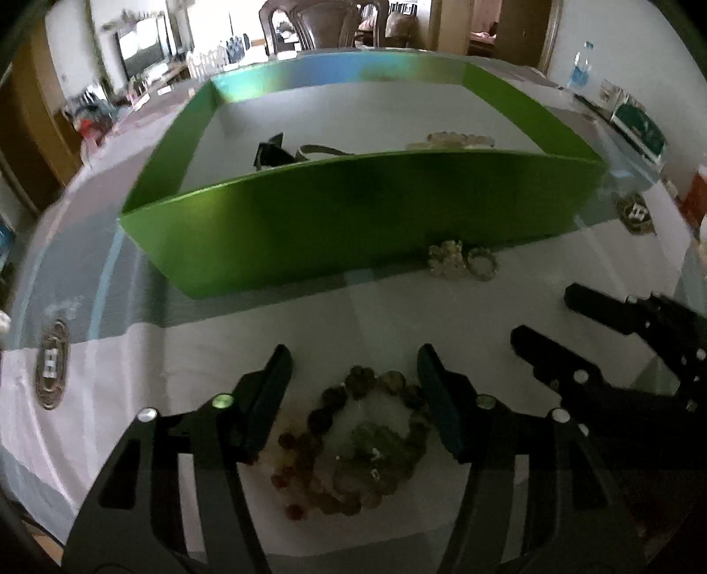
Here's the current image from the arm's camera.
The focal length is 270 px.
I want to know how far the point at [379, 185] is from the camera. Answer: The distance from the camera to the point at [379, 185] is 9.9 cm.
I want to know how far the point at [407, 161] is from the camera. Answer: The distance from the camera to the point at [407, 161] is 9.1 cm.
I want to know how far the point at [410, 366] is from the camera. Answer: The distance from the camera to the point at [410, 366] is 12.0 cm.
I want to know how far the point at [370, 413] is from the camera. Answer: The distance from the camera to the point at [370, 413] is 10.9 cm.
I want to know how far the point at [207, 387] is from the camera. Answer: The distance from the camera to the point at [207, 387] is 11.3 cm.
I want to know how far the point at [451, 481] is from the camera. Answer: The distance from the camera to the point at [451, 481] is 9.0 cm.
